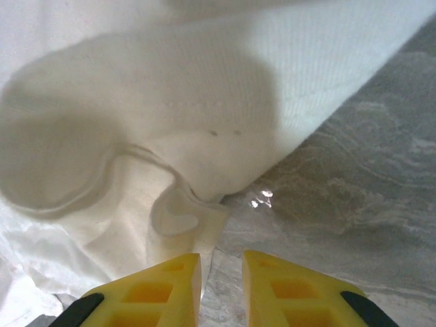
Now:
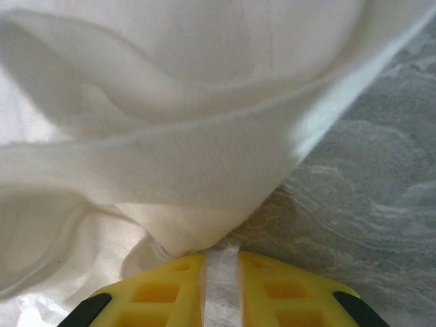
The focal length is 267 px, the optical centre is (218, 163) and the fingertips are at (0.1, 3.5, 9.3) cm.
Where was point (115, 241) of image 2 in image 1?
[140, 188]
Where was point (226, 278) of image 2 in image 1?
[247, 228]
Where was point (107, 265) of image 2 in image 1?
[128, 214]
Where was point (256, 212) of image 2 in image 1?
[291, 154]
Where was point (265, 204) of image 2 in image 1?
[303, 145]
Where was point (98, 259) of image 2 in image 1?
[119, 208]
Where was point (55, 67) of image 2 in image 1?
out of view
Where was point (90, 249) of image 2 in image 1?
[117, 193]
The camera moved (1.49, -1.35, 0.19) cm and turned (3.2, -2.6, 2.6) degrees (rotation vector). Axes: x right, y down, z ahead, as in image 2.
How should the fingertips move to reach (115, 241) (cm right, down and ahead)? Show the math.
In image 1: (140, 188)
Lens distortion: small
Without the rotation = (140, 188) rotated by (-3.2, 2.6, -2.6) degrees = (154, 206)
Parallax in x = 154 - 115 = 39 px
Pixels from centre = 154 - 218 = -64 px
Depth = (focal length * move right - pixels from centre * move ahead) / parallax = (267 * 1.49 - (-64) * 0.19) / 39 = (397.83 - (-12.16)) / 39 = 409.99 / 39 = 10.5 cm
Right of the camera = (x - centre x) * depth / focal length = (115 - 218) * 10.5 / 267 = -4.1 cm
Down from the camera = (y - centre y) * depth / focal length = (241 - 163) * 10.5 / 267 = 3.1 cm
From the fingertips = (right, down, depth) - fingertips = (-4.1, 3.1, 10.5) - (0.1, 3.5, 9.3) = (-4.2, -0.4, 1.2) cm
Between the fingers? maybe
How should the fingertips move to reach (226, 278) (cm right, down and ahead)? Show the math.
In image 1: (247, 228)
Lens distortion: small
Without the rotation = (247, 228) rotated by (-3.2, 2.6, -2.6) degrees = (263, 243)
Parallax in x = 263 - 226 = 37 px
Pixels from centre = 263 - 218 = 45 px
Depth = (focal length * move right - pixels from centre * move ahead) / parallax = (267 * 1.49 - 45 * 0.19) / 37 = (397.83 - 8.55) / 37 = 389.28 / 37 = 10.5 cm
Right of the camera = (x - centre x) * depth / focal length = (226 - 218) * 10.5 / 267 = 0.3 cm
Down from the camera = (y - centre y) * depth / focal length = (278 - 163) * 10.5 / 267 = 4.5 cm
From the fingertips = (right, down, depth) - fingertips = (0.3, 4.5, 10.5) - (0.1, 3.5, 9.3) = (0.2, 1.0, 1.2) cm
Between the fingers? maybe
